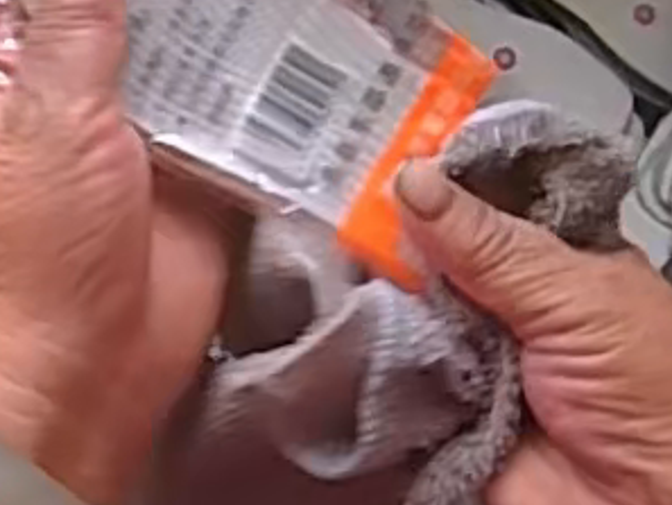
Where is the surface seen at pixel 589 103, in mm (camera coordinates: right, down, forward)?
(171, -101, 873)

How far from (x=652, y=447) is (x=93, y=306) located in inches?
5.12

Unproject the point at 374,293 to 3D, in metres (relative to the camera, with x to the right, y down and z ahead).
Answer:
(0.009, 0.010, 0.307)

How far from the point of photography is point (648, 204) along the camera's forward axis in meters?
0.83

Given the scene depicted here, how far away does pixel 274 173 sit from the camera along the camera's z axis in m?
0.32

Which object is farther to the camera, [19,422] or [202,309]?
[202,309]

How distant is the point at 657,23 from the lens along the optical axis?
0.92 meters

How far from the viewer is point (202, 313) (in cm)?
31.9

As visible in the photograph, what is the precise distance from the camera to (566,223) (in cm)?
31.3

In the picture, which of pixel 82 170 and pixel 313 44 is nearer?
pixel 82 170

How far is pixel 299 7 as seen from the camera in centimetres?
31.7

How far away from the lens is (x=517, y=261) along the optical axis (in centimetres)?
30.6

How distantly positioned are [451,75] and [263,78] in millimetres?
48

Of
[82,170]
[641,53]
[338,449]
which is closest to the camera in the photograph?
[82,170]

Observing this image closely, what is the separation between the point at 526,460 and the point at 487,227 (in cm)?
5.9

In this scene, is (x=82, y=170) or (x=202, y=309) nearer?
(x=82, y=170)

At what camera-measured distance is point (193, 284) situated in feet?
1.05

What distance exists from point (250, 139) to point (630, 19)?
663mm

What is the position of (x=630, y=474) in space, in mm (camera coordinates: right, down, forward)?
(68, 51, 305)

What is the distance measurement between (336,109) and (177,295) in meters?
0.06

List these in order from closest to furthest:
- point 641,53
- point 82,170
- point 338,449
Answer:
1. point 82,170
2. point 338,449
3. point 641,53

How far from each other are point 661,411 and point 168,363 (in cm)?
11.5

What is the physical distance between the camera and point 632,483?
1.000ft
